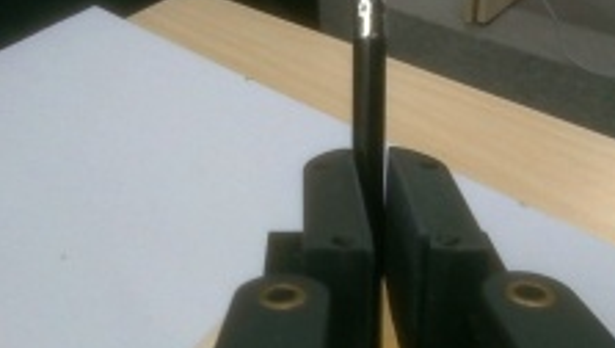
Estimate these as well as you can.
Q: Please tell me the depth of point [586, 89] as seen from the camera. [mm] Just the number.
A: 1487
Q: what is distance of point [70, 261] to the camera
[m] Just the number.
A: 0.298
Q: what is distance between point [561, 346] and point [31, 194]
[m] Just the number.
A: 0.333
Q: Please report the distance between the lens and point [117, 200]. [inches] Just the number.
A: 12.9
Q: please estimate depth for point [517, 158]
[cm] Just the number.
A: 34.6
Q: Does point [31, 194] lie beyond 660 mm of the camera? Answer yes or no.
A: No.
